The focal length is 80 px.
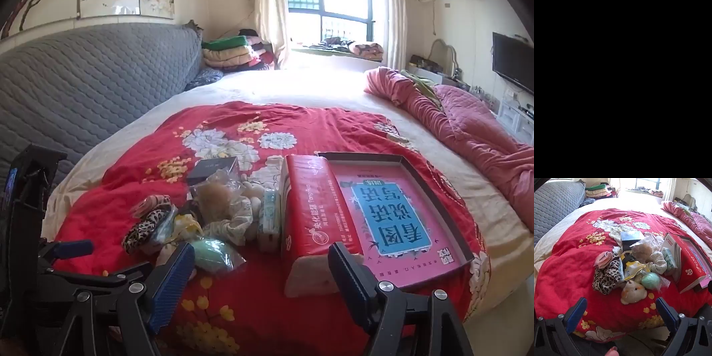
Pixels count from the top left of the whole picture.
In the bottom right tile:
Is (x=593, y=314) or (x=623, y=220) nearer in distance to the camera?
(x=593, y=314)

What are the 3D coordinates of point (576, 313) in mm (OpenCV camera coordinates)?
(-51, 49, 70)

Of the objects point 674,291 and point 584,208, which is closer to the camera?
point 674,291

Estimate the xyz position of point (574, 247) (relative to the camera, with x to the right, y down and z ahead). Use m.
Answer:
(-0.201, -0.083, 0.304)

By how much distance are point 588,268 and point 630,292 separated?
147mm

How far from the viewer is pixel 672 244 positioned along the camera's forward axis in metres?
0.225

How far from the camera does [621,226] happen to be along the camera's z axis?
1.338ft

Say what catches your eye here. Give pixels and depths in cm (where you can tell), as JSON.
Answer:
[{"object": "bagged beige puff", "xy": [642, 249], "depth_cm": 21.2}, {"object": "grey quilted headboard", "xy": [540, 223]}, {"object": "yellow packet", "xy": [632, 265], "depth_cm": 19.4}, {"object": "cream scrunchie", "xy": [658, 263], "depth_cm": 21.4}, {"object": "leopard-print cloth", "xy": [606, 278], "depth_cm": 17.0}, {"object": "red floral quilt", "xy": [570, 265], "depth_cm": 23.2}]

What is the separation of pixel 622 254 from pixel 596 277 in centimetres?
10.4

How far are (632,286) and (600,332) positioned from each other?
14.3cm

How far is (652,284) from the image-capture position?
0.181 meters

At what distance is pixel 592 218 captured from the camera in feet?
1.578

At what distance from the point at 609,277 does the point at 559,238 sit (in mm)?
402

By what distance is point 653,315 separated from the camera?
17.4 cm

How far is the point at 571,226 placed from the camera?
1.283 ft

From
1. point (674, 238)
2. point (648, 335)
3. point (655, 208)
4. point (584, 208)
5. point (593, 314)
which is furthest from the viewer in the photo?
point (655, 208)

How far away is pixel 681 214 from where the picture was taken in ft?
2.326

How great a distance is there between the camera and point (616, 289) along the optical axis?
0.199 meters
